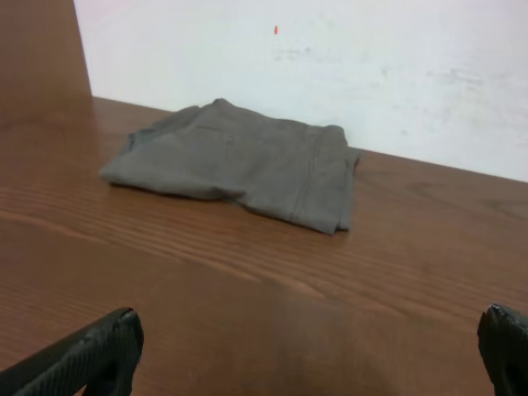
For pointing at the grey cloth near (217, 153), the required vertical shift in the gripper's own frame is down.
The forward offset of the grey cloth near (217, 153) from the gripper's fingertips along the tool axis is 40 centimeters.
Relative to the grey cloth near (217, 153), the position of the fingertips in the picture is lower.
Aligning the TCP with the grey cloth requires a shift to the left.
